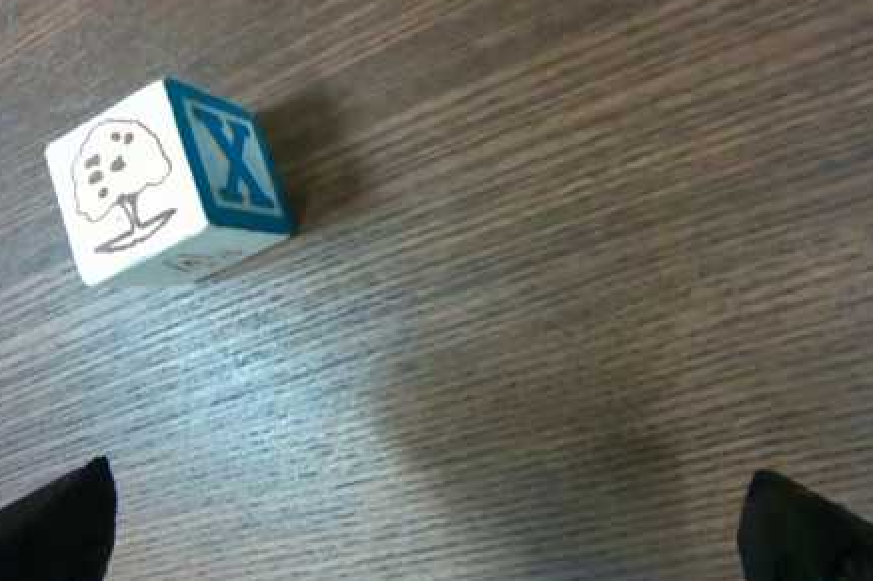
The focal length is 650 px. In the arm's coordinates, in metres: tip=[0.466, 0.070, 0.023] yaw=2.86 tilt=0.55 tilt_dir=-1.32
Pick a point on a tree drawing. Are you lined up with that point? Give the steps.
Tree drawing: at (121, 167)
Spot straight below the gripper: (480, 447)
Gap right in the picture ≈ -0.060 m
Gap up in the picture ≈ 0.053 m
Picture right, in the arm's axes = (cos(yaw), sin(yaw)) = (cos(2.86), sin(2.86)) = (-0.961, 0.278)
Picture up, in the arm's axes = (-sin(yaw), cos(yaw)) = (-0.278, -0.961)
Move = gap right × picture right + gap up × picture up = -0.060 × (-0.961, 0.278) + 0.053 × (-0.278, -0.961) = (0.043, -0.068) m
Goal = tip + move = (0.466, 0.070) + (0.043, -0.068) = (0.509, 0.002) m
Length of the move = √(0.043² + (-0.068)²) = 0.080 m
Lined up (within 0.02 m)? 0.080 ≥ 0.02, so no
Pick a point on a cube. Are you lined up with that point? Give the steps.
Cube: at (165, 181)
Spot straight below the gripper: (480, 447)
Gap right in the picture ≈ -0.051 m
Gap up in the picture ≈ 0.050 m
Picture right, in the arm's axes = (cos(yaw), sin(yaw)) = (cos(2.86), sin(2.86)) = (-0.961, 0.278)
Picture up, in the arm's axes = (-sin(yaw), cos(yaw)) = (-0.278, -0.961)
Move = gap right × picture right + gap up × picture up = -0.051 × (-0.961, 0.278) + 0.050 × (-0.278, -0.961) = (0.035, -0.062) m
Goal = tip + move = (0.466, 0.070) + (0.035, -0.062) = (0.501, 0.008) m
Length of the move = √(0.035² + (-0.062)²) = 0.071 m
Lined up (within 0.02 m)? 0.071 ≥ 0.02, so no
